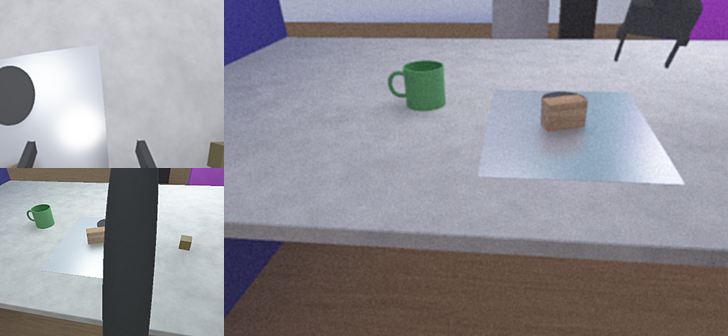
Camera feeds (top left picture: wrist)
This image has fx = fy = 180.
Question: What depth would a depth sensor at the camera report for the spot at (181, 28) (cm)? Roughly is fine. Leave out the unit.
Answer: 28

Question: Roughly how far is the spot at (168, 6) from the coaster @ (9, 95) in the actual scene (cm)? Roughly is fine. Leave out the unit.
Answer: 31

Question: What distance separates the spot at (99, 162) from the camera (cm)? Roughly is fine. Leave out the unit.
Answer: 25

Question: The spot at (168, 6) — depth (cm)? Roughly is fine. Leave out the unit.
Answer: 29

Question: Tell me how far into the scene the coaster @ (9, 95) sits, measured from the camera. Answer in cm. Roughly is fine. Leave out the unit.
Answer: 25

Question: The spot at (91, 8) is how far from the camera (cm)? Roughly is fine. Leave out the unit.
Answer: 28

Question: Give me the depth of the spot at (108, 89). Answer in cm. Roughly is fine. Leave out the unit.
Answer: 26

